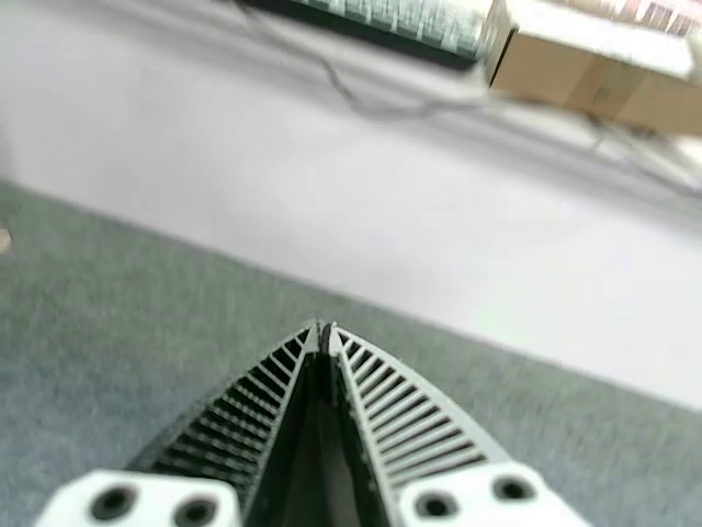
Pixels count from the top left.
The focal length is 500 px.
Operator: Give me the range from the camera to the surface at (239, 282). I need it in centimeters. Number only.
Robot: 59.0
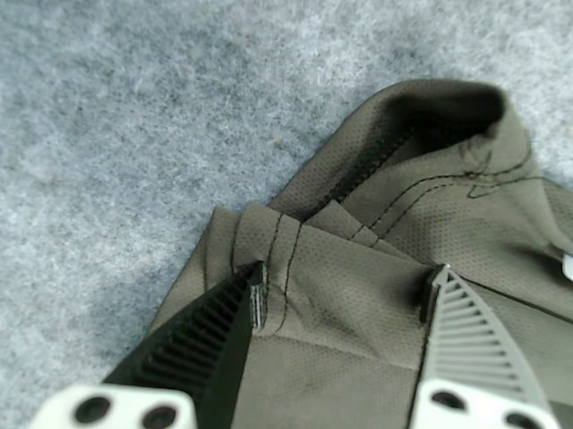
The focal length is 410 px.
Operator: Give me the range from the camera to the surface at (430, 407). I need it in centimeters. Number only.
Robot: 7.1
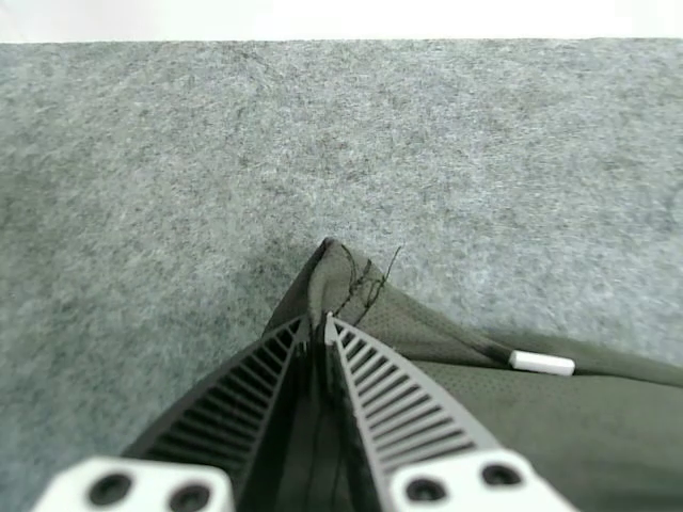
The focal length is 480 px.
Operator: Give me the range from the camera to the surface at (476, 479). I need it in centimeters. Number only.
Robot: 7.2
